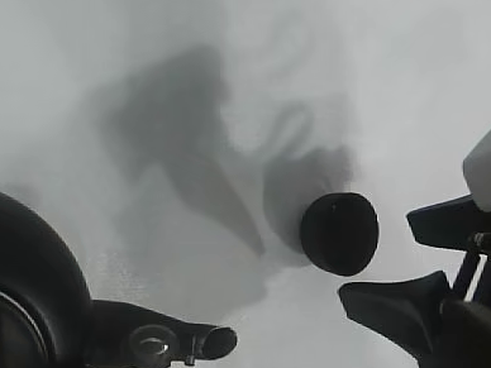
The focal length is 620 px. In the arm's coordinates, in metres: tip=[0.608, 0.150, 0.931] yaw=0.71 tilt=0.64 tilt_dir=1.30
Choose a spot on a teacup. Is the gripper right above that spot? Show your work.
Teacup: pixel (339, 233)
Where the gripper would land: (21, 258)
Offset right in the picture ≈ 0.202 m
Offset up in the picture ≈ -0.004 m
Picture right, in the arm's axes = (cos(yaw), sin(yaw)) = (cos(0.71), sin(0.71)) = (0.758, 0.652)
Picture up, in the arm's axes = (-sin(yaw), cos(yaw)) = (-0.652, 0.758)
Move = offset right · picture right + offset up · picture up = 0.202 · (0.758, 0.652) + (-0.004) · (-0.652, 0.758) = (0.156, 0.129) m
Goal = tip + move = (0.608, 0.150) + (0.156, 0.129) = (0.764, 0.279) m
Length of the move = √(0.156² + 0.129²) = 0.202 m
Lined up (within 0.02 m)? 0.202 ≥ 0.02, so no
